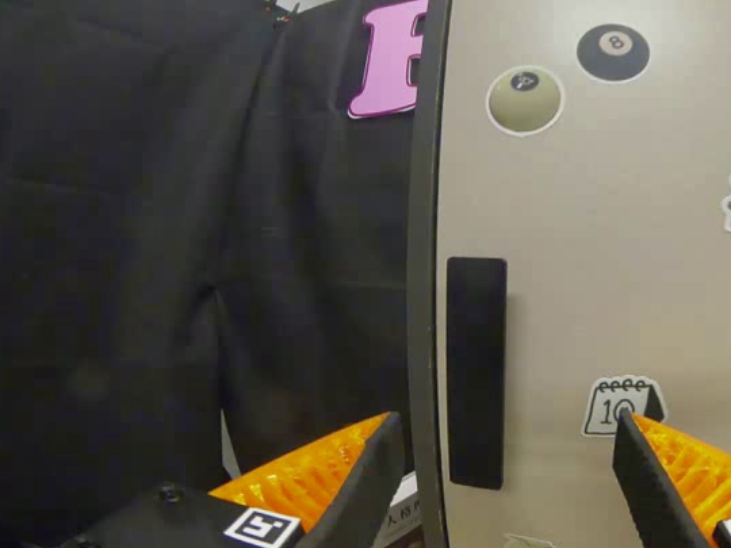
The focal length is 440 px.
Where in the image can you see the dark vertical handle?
[475, 371]

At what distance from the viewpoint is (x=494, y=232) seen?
9.09 inches

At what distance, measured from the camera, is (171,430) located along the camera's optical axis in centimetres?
92.8

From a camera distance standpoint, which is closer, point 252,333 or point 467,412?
point 467,412

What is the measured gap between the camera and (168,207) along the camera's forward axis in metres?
0.95

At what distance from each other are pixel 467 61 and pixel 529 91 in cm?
4.9

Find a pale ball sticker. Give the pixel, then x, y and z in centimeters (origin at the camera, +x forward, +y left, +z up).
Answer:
[525, 100], at (21.8, -8.4, 11.2)

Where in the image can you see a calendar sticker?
[622, 403]

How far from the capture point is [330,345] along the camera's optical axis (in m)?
0.90

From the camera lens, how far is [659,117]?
177 millimetres

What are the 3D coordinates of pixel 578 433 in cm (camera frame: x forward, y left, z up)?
(21.2, -11.0, -10.6)

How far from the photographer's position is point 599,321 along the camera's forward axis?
0.20m

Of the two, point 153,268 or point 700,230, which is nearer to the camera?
point 700,230

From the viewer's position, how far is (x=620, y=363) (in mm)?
197

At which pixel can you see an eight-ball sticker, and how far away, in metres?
(612, 53), 0.188 metres

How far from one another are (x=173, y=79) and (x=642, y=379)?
1.14 metres

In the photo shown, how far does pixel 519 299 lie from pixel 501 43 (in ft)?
0.58

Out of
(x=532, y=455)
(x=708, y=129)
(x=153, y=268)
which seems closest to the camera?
(x=708, y=129)

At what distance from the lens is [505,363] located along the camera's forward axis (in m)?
0.23

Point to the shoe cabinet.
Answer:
(436, 146)

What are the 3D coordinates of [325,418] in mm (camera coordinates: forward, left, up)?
(912, 105, -349)

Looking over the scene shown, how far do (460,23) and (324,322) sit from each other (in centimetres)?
74.5
